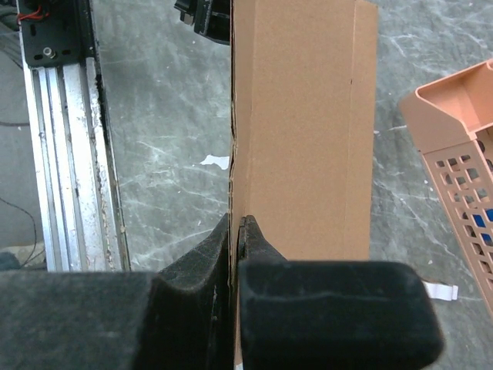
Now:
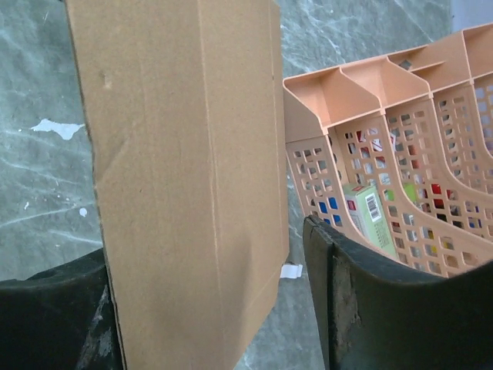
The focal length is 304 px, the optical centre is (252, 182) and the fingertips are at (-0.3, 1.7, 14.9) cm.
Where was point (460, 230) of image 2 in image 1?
out of view
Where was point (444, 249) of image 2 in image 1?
out of view
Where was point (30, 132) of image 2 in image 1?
[200, 166]
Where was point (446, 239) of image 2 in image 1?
out of view
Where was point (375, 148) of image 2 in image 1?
out of view
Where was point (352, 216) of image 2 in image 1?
out of view
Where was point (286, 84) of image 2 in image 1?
[419, 93]
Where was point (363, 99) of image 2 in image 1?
out of view
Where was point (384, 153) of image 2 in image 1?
out of view
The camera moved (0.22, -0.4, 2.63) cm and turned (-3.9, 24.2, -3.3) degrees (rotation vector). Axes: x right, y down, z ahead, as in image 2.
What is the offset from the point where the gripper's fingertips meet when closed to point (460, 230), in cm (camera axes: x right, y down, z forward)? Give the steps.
In image 1: out of view, so can't triangulate
Depth ≈ 29.0 cm
Right of the camera ≈ 20.1 cm
Down from the camera ≈ 4.6 cm
From the fingertips = (right, down, depth) - fingertips = (20.1, 4.6, 29.0) - (-0.3, 1.7, 14.9) = (20.4, 2.9, 14.1) cm
Is that point where the fingertips would close? no
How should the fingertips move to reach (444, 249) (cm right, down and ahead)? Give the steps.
In image 1: out of view, so can't triangulate
Depth ≈ 31.2 cm
Right of the camera ≈ 20.0 cm
Down from the camera ≈ 6.9 cm
From the fingertips = (right, down, depth) - fingertips = (20.0, 6.9, 31.2) - (-0.3, 1.7, 14.9) = (20.3, 5.2, 16.3) cm
Is that point where the fingertips would close? no
